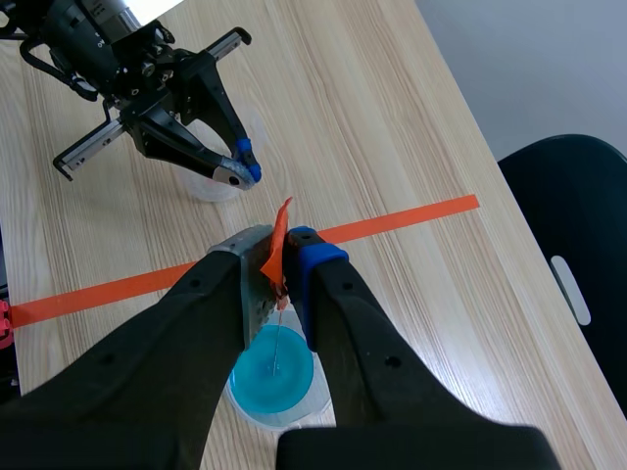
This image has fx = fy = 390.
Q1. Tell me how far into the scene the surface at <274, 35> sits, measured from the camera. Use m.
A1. 0.531m

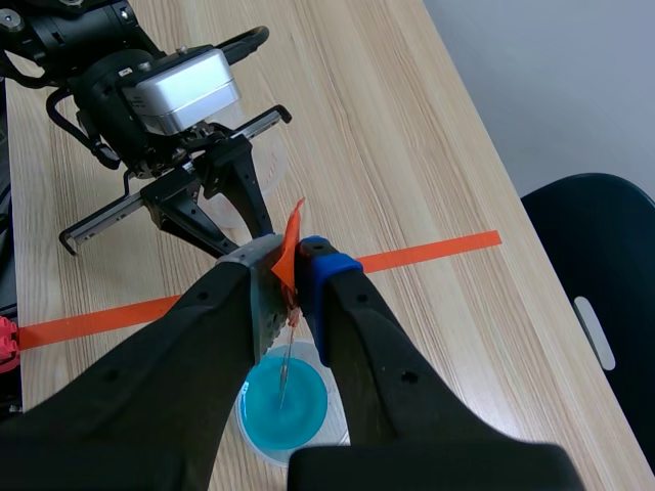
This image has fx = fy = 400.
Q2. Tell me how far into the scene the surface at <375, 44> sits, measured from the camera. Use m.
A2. 0.608m

